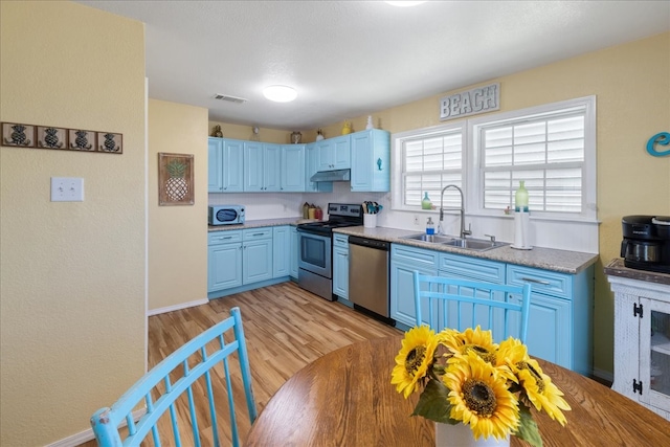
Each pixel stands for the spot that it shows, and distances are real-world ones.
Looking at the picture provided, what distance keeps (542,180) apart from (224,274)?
358cm

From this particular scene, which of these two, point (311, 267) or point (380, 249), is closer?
point (380, 249)

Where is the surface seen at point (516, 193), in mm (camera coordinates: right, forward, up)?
(1512, 2652, 253)

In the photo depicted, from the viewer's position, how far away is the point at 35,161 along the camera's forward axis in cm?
162

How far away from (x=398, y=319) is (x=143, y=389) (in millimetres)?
2711

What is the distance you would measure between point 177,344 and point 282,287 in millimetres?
1790

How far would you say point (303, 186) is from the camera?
4.84 meters

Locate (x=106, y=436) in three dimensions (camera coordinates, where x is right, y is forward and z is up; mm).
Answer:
(-379, 528, -352)

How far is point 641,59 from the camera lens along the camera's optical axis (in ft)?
6.98

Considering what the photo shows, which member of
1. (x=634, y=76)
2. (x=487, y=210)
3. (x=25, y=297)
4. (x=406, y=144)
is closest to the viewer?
(x=25, y=297)

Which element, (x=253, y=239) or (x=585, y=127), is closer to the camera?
(x=585, y=127)

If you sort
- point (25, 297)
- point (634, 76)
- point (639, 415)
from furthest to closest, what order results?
point (634, 76), point (25, 297), point (639, 415)

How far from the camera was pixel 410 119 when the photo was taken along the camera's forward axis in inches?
141

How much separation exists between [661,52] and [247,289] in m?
4.48

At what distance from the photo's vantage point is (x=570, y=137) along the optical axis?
98.7 inches

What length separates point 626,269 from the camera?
186 centimetres

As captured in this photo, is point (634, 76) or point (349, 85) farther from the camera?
point (349, 85)

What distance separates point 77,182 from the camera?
1.73 metres

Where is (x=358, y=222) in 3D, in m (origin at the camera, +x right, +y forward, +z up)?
(0.32, 4.35, 0.01)

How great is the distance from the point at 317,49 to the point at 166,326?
9.64 feet

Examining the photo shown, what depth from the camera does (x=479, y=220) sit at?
9.93 feet

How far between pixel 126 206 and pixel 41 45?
2.91ft

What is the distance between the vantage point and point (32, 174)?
1.62 m
